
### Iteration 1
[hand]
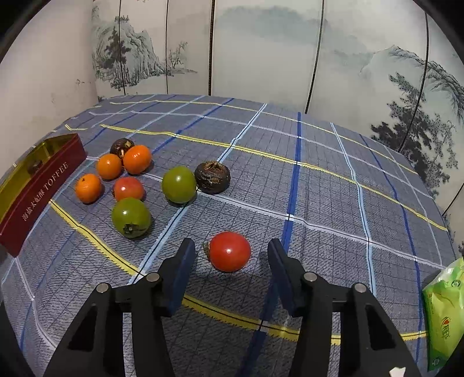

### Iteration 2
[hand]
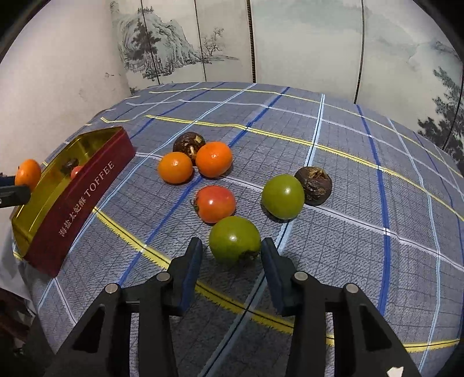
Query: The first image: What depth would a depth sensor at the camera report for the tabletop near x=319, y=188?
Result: 21.5cm.

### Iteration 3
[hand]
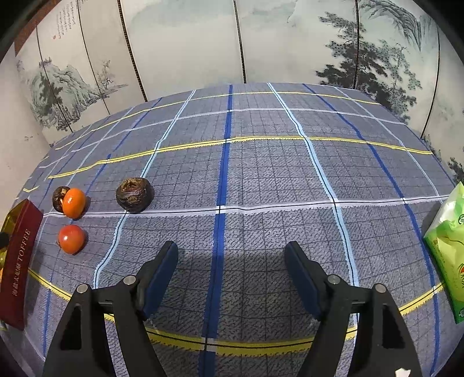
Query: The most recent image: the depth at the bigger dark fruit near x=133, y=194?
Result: 15.6cm.

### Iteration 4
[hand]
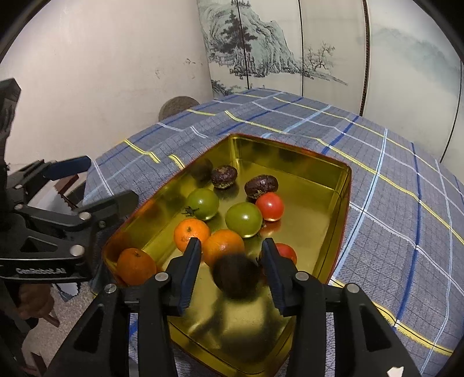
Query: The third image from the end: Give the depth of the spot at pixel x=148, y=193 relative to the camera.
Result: 18.8cm.
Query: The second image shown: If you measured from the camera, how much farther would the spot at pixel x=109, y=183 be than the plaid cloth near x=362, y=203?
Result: 5.2cm.
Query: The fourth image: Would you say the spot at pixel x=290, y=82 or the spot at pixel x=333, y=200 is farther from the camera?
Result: The spot at pixel x=290, y=82.
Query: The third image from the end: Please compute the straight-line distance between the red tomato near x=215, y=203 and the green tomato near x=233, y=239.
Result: 4.1cm.
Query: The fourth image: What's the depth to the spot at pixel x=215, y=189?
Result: 24.2cm.
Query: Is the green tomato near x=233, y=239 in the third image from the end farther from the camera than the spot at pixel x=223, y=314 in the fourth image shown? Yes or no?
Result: No.
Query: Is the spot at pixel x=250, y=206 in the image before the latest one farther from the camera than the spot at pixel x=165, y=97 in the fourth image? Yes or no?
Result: No.
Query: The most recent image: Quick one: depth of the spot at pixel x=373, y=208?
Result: 18.6cm.
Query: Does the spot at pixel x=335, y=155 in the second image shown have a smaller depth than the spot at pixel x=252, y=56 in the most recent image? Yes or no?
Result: Yes.
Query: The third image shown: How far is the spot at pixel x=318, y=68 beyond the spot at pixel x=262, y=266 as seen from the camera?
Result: 41.4cm.
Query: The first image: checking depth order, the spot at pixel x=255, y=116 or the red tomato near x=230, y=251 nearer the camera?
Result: The red tomato near x=230, y=251.
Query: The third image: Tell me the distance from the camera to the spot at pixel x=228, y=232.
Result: 14.1cm.
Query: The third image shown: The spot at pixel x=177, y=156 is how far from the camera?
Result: 22.1cm.
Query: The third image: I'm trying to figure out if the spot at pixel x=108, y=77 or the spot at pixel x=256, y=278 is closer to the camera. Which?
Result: The spot at pixel x=256, y=278.
